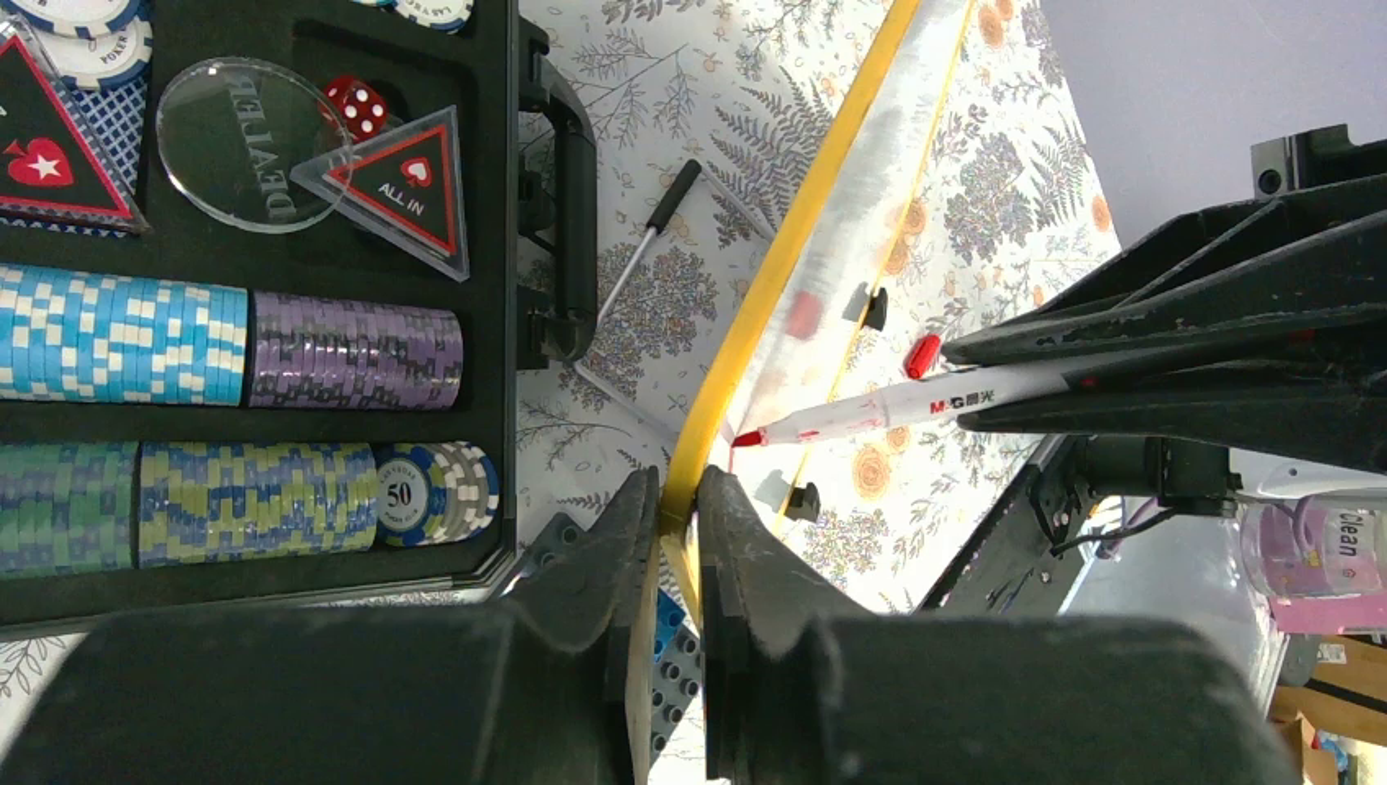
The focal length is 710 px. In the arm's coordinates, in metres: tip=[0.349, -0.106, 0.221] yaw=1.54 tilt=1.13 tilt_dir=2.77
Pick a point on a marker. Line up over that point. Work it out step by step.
Marker: at (956, 393)
Where the gripper would land: (467, 494)
Gap right in the image ≈ 0.053 m
Gap up in the image ≈ 0.022 m
Image right, in the arm's axes = (cos(yaw), sin(yaw)) = (cos(1.54), sin(1.54)) = (0.031, 1.000)
Image up, in the arm's axes = (-sin(yaw), cos(yaw)) = (-1.000, 0.031)
Move = gap right × image right + gap up × image up = 0.053 × (0.031, 1.000) + 0.022 × (-1.000, 0.031) = (-0.020, 0.054) m
Goal = tip + move = (0.349, -0.106) + (-0.020, 0.054) = (0.329, -0.052) m
Distance to move = √((-0.020)² + 0.054²) = 0.058 m
Lined up to begin with (within 0.02 m)? 0.058 ≥ 0.02, so no
